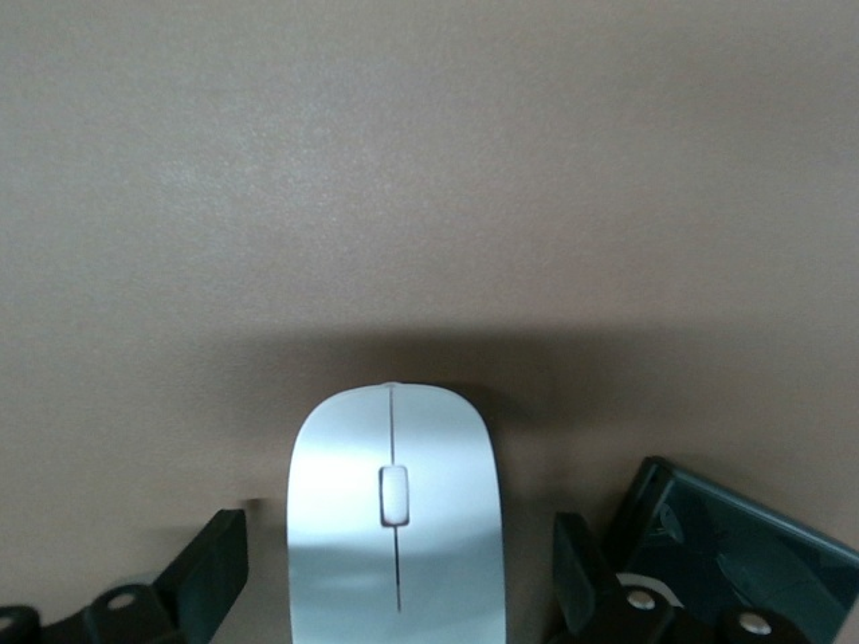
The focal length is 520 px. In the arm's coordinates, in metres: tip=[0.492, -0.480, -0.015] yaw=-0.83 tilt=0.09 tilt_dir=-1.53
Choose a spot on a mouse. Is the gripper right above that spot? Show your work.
Mouse: at (395, 549)
Spot straight below the gripper: (401, 524)
Error right in the image ≈ -0.002 m
Error up in the image ≈ 0.011 m (as if seen from straight overhead; perspective puts the point's pixel below the landing spot)
Image right, in the arm's axes = (cos(yaw), sin(yaw)) = (cos(-0.83), sin(-0.83)) = (0.675, -0.738)
Image up, in the arm's axes = (-sin(yaw), cos(yaw)) = (0.738, 0.675)
Move = error right × image right + error up × image up = -0.002 × (0.675, -0.738) + 0.011 × (0.738, 0.675) = (0.007, 0.009) m
New position = tip + move = (0.492, -0.480) + (0.007, 0.009) = (0.499, -0.471) m
Length of the move = √(0.007² + 0.009²) = 0.011 m
Lined up (within 0.02 m)? 0.011 < 0.02, so yes
